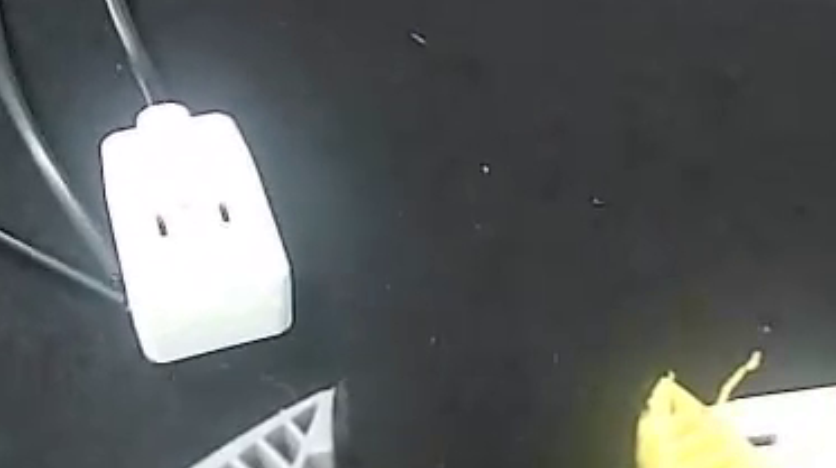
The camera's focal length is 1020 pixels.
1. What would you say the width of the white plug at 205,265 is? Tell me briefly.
Probably around 2.8 cm.
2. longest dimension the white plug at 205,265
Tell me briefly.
Estimated 5.0 cm.
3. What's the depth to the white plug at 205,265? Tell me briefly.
The camera is 18.7 cm from the white plug at 205,265.
